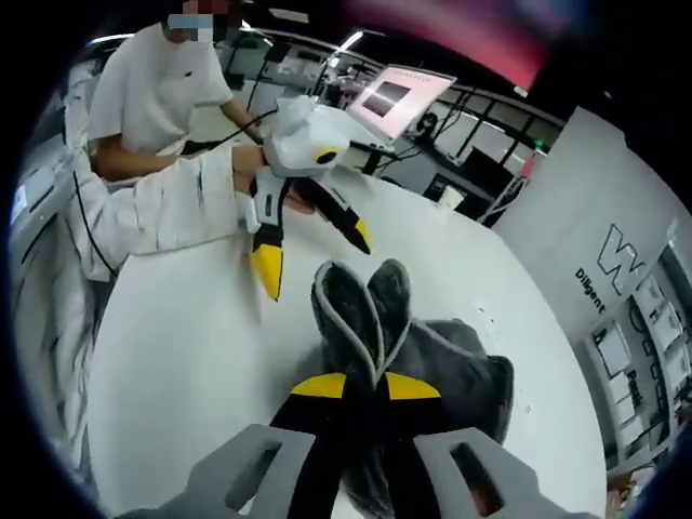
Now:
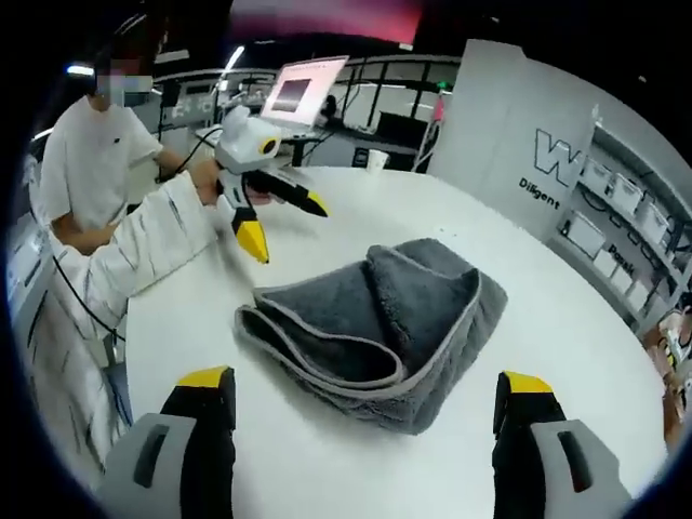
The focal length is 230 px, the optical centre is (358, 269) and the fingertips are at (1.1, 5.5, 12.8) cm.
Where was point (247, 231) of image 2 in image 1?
[262, 258]
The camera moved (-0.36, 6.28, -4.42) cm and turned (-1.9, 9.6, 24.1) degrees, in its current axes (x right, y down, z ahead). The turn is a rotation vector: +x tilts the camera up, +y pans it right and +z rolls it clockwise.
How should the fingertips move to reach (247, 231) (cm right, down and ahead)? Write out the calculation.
In image 1: (262, 258)
Lens distortion: small
With the camera's turn undone = (262, 258) rotated by (1.9, -9.6, -24.1) degrees = (217, 302)
Parallax in y = 302 - 231 = 71 px
Pixels from centre = 302 - 269 = 33 px
Depth = (focal length * move down - pixels from centre * move ahead) / parallax = (230 * 6.28 - 33 * (-4.42)) / 71 = (1444.4 - (-145.86)) / 71 = 1590.26 / 71 = 22.4 cm
Right of the camera: about -12.0 cm
Down from the camera: about -4.0 cm
Offset = (right, down, depth) - fingertips = (-12.0, -4.0, 22.4) - (1.1, 5.5, 12.8) = (-13.1, -9.5, 9.6) cm
Between the fingers? no
